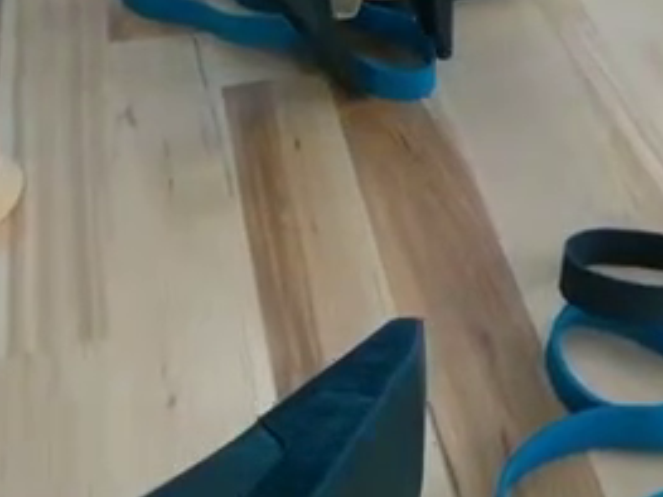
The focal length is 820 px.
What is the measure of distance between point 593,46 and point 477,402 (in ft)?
0.631

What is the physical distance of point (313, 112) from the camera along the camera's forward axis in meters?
0.343

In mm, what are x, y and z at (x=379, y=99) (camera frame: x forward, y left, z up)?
(346, -22, 63)

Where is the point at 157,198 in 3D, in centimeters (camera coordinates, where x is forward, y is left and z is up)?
(31.8, 6.1, 1.9)

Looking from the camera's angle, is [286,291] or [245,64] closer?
[286,291]

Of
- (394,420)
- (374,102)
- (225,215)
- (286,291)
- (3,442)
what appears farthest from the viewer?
(374,102)

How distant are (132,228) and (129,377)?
0.060 metres

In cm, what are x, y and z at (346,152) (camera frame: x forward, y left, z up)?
(32.8, -0.8, 3.8)

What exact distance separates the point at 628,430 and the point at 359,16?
0.218m

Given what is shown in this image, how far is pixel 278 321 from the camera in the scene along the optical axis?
281 mm

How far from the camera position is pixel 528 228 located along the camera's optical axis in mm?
299

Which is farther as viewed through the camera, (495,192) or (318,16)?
(318,16)

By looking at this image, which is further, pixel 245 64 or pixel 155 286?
pixel 245 64

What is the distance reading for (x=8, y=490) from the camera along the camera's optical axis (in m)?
0.253

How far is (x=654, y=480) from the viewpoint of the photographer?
0.775ft

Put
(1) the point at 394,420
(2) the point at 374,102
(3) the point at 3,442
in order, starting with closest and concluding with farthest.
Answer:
(1) the point at 394,420, (3) the point at 3,442, (2) the point at 374,102

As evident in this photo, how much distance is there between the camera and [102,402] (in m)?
0.268

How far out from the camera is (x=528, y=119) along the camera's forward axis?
33.4 cm

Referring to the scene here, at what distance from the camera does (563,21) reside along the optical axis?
375mm

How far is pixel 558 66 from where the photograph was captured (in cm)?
35.4

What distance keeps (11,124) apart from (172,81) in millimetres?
63

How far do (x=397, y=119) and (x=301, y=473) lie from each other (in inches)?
11.10
